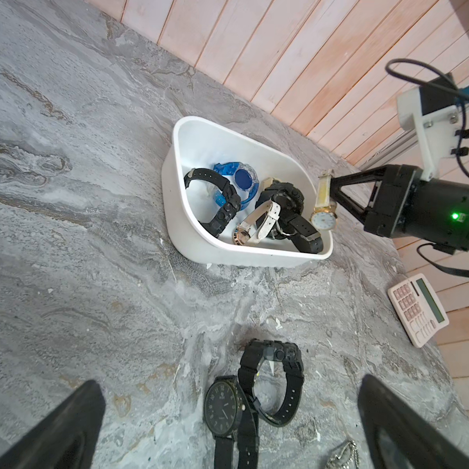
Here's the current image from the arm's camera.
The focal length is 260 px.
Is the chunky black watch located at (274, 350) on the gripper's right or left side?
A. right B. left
A
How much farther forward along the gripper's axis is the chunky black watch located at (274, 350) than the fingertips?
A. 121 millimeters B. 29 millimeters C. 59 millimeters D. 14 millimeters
A
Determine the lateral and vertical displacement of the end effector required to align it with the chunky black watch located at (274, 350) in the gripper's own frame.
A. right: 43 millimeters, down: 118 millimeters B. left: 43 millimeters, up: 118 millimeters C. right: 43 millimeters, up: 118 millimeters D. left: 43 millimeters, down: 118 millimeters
A
